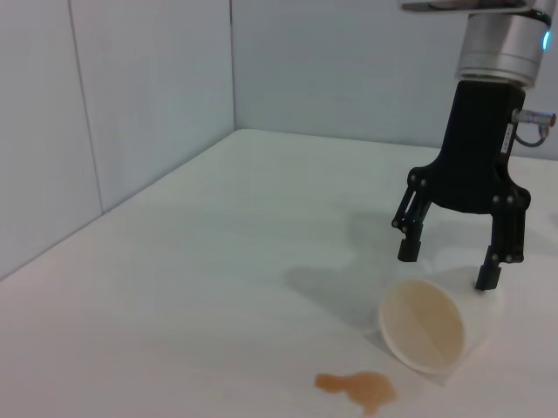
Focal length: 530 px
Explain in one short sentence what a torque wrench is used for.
A torque wrench is used to tighten bolts or nuts to a specific torque.
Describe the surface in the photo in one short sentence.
It is a plain, smooth white surface with upright pale panels behind it.
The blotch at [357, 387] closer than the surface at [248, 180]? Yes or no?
Yes.
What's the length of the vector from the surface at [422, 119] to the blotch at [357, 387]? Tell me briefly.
That's roughly 0.588 m.
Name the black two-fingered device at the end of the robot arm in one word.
Gripper
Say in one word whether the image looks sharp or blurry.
Blurry
